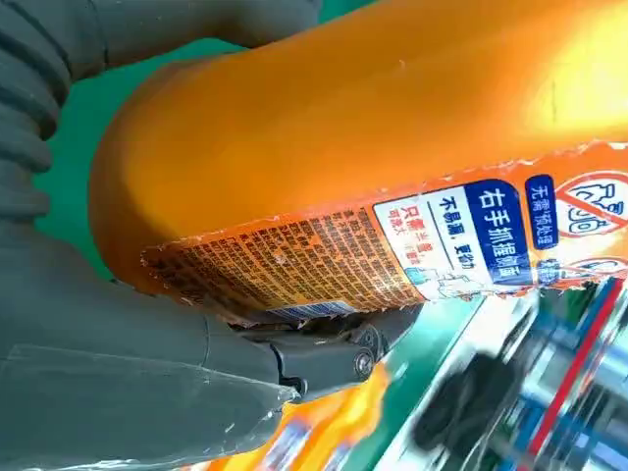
Question: How far is pixel x=94, y=92 from me, looking through this camera?
(1) 0.237 meters
(2) 0.118 meters
(3) 0.059 meters
Answer: 1

Question: How far away from the viewer does pixel x=584, y=302 sit?
(1) 0.697 meters
(2) 1.712 meters
(3) 2.683 meters
(4) 1.092 meters
Answer: 3

Question: In this image, is pixel x=470, y=309 over 0.6 meters away from the camera?
(1) Yes
(2) No
Answer: 1

Question: Camera-to-pixel x=460, y=450 range?
(1) 0.871 meters
(2) 0.481 meters
(3) 0.265 meters
Answer: 1

Question: From where this photo was taken, how far away is pixel x=76, y=230?
(1) 0.055 meters
(2) 0.118 meters
(3) 0.252 meters
(4) 0.538 meters
Answer: 3

Question: Depth to pixel x=500, y=386, please.
(1) 0.934 meters
(2) 1.592 meters
Answer: 1

